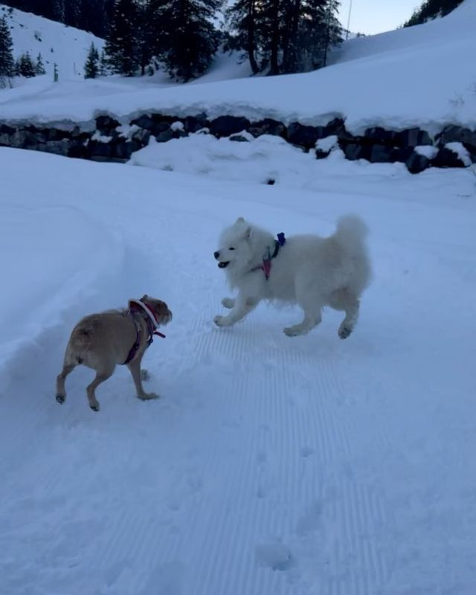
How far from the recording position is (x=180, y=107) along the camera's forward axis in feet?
58.9

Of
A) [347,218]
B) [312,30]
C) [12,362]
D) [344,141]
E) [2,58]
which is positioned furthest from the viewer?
[2,58]

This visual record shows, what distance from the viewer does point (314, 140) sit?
15148mm

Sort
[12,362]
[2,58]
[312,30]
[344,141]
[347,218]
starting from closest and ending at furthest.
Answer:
[12,362], [347,218], [344,141], [312,30], [2,58]

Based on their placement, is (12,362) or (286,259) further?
(286,259)

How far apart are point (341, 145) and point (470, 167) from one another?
4388mm

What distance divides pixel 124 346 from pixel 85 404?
1.93 ft

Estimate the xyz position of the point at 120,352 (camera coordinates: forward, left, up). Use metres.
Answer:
(3.12, 0.88, -0.42)

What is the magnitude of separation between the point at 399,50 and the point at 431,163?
43.6 ft

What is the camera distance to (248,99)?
17.0 metres

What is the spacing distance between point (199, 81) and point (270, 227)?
24921 mm

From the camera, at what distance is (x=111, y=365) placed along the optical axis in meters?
3.03

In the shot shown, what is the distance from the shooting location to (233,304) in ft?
17.4

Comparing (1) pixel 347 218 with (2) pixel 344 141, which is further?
(2) pixel 344 141

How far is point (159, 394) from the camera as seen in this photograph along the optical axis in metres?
3.53

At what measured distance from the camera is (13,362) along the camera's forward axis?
3260 mm

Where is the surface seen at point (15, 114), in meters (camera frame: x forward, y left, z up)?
(21.31, 11.44, 9.42)

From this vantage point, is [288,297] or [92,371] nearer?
[92,371]

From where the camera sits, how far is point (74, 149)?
19.9 meters

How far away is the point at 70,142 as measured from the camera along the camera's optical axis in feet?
65.3

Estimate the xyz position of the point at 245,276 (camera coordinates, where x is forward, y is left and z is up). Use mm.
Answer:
(4809, -90, 246)

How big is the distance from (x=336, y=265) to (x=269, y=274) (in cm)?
75

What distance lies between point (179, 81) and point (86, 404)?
33227mm
